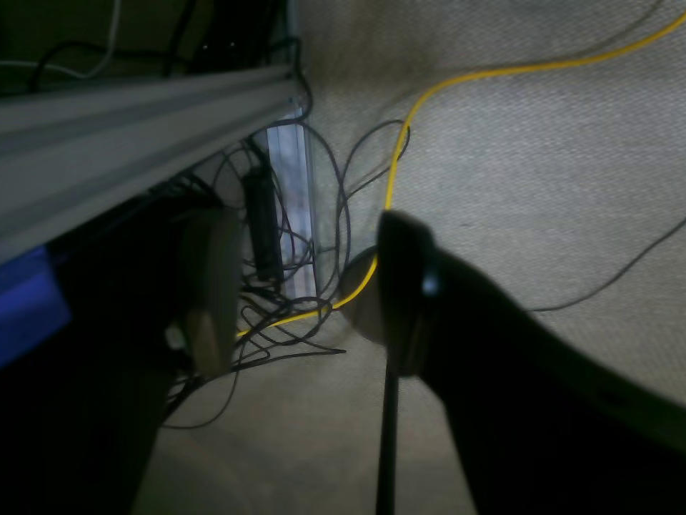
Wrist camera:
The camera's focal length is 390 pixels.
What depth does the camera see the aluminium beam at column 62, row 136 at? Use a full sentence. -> The estimated depth of the aluminium beam at column 62, row 136 from the camera is 6.7 inches.
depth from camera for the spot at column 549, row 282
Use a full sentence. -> The range from the camera to the spot at column 549, row 282 is 26.4 inches.
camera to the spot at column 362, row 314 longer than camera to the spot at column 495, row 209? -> yes
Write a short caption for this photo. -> A robot gripper hovers over a grey floor strewn with tangled dark wires and a yellow cable.
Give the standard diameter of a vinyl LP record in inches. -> A standard vinyl LP record is 12 inches in diameter.
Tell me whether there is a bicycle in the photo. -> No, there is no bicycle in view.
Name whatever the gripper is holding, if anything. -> Nothing that can be seen
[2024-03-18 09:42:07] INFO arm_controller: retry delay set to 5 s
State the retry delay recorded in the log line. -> The retry delay was set to 5 s.
